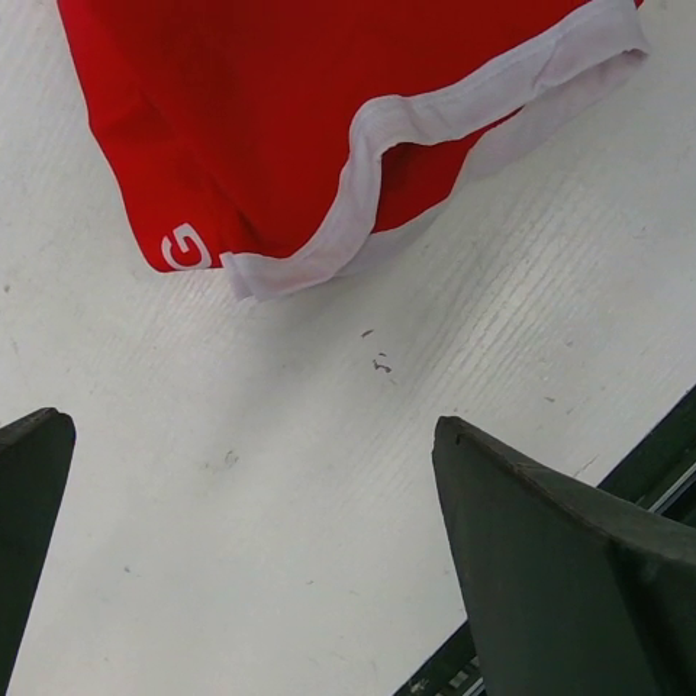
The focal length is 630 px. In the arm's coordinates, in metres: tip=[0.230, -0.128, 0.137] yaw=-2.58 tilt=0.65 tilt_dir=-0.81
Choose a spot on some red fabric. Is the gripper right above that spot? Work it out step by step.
Red fabric: pixel (229, 83)
Spot straight below the gripper: (305, 321)
Gap right in the image ≈ -0.029 m
Gap up in the image ≈ 0.095 m
Image right, in the arm's axes = (cos(yaw), sin(yaw)) = (cos(-2.58), sin(-2.58)) = (-0.846, -0.533)
Image up, in the arm's axes = (-sin(yaw), cos(yaw)) = (0.533, -0.846)
Move = gap right × image right + gap up × image up = -0.029 × (-0.846, -0.533) + 0.095 × (0.533, -0.846) = (0.075, -0.065) m
Goal = tip + move = (0.230, -0.128) + (0.075, -0.065) = (0.305, -0.193) m
Length of the move = √(0.075² + (-0.065)²) = 0.099 m
Lined up (within 0.02 m)? 0.099 ≥ 0.02, so no
